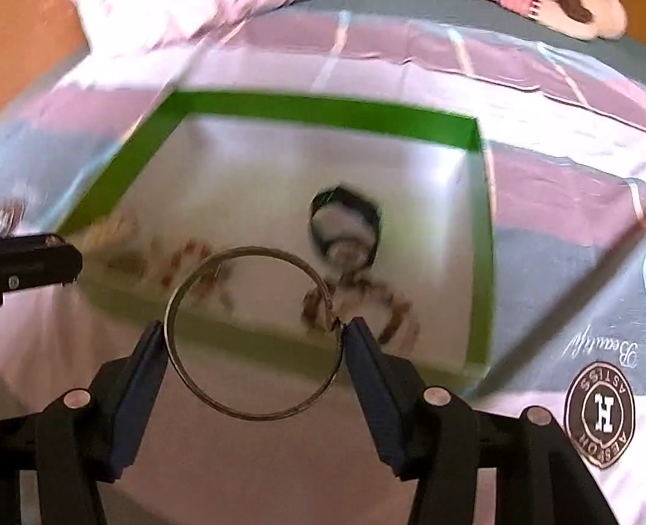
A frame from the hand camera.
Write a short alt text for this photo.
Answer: Two black gripper jaws hold a thin metal hoop above a green-rimmed tray on patterned fabric.
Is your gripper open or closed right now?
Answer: Partly open, with a hoop between the jaws.
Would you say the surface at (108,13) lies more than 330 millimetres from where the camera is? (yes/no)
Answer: Yes
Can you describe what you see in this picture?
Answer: A thin, round metal band is held up over a pale tray with a green rim that has a black looped item and some brownish beaded loops in it, all on a pink, white and grey-blue patterned cloth.
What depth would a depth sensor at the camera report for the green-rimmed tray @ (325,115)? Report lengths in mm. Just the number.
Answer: 296
